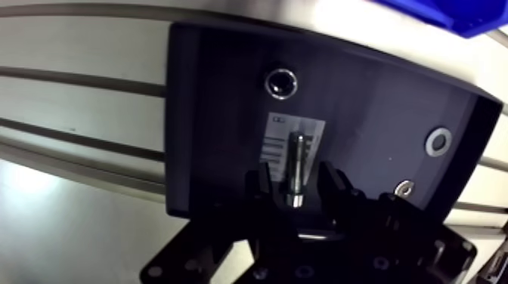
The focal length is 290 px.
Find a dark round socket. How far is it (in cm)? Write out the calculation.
Location: (281, 82)
Endpoints: (264, 84), (297, 84)
Apparent size = 297 - 264 = 33 px
Physical size: about 1.8 cm
Depth = focal length * physical size / apparent size = 290 * 1.8 / 33 = 15.8 cm
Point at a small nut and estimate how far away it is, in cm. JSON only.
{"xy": [405, 188], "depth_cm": 19.8}
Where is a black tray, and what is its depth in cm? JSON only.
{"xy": [211, 113], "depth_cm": 17.7}
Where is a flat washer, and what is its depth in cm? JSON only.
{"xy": [440, 141], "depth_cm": 17.5}
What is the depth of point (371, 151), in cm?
18.3
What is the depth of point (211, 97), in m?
0.17
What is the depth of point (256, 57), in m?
0.16
